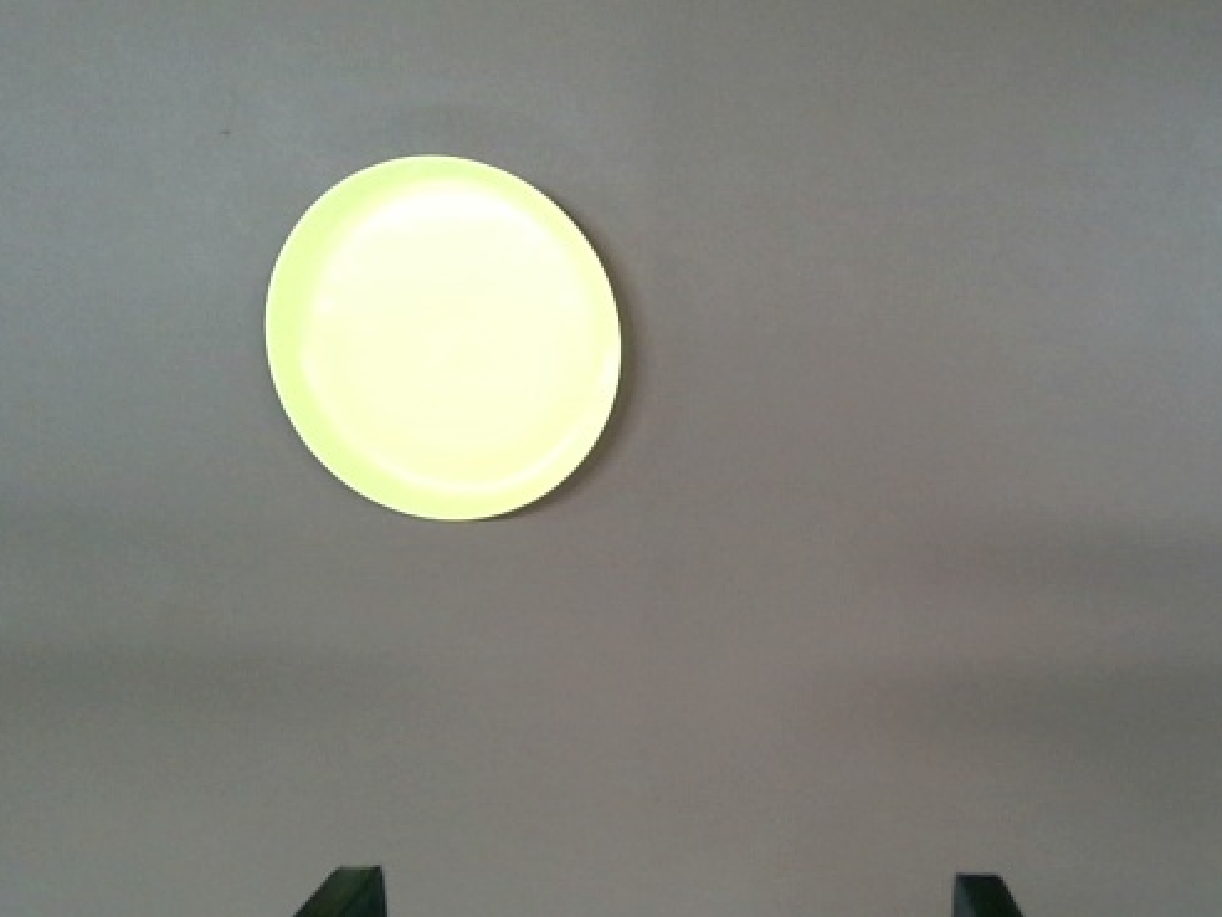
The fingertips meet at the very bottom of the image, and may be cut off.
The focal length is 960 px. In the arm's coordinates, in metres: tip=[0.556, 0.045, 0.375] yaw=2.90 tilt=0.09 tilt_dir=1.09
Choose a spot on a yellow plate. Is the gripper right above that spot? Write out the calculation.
Yellow plate: at (443, 331)
Where the gripper would land: (731, 519)
Offset right in the picture ~ -0.151 m
Offset up in the picture ~ 0.104 m
Picture right, in the arm's axes = (cos(yaw), sin(yaw)) = (cos(2.90), sin(2.90)) = (-0.971, 0.239)
Picture up, in the arm's axes = (-sin(yaw), cos(yaw)) = (-0.239, -0.971)
Move = offset right * picture right + offset up * picture up = -0.151 * (-0.971, 0.239) + 0.104 * (-0.239, -0.971) = (0.122, -0.137) m
Target = tip + move = (0.556, 0.045) + (0.122, -0.137) = (0.678, -0.092) m
Length of the move = sqrt(0.122**2 + (-0.137)**2) = 0.183 m
Lined up (within 0.02 m)? 0.183 >= 0.02, so no
